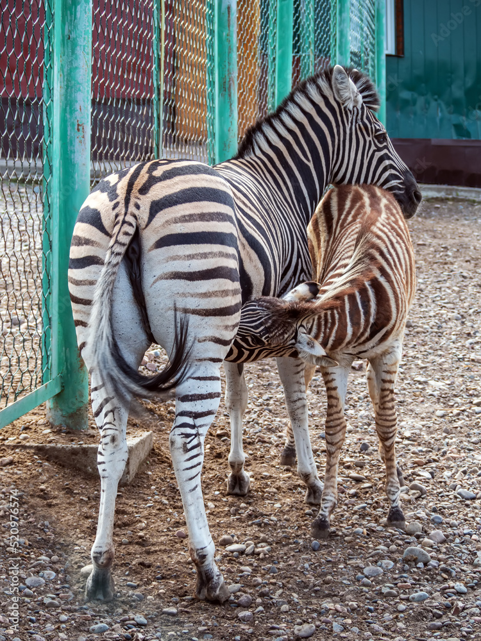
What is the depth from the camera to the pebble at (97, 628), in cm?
271.7
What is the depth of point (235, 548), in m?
3.510
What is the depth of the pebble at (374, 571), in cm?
334.2
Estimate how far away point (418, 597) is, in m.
3.119
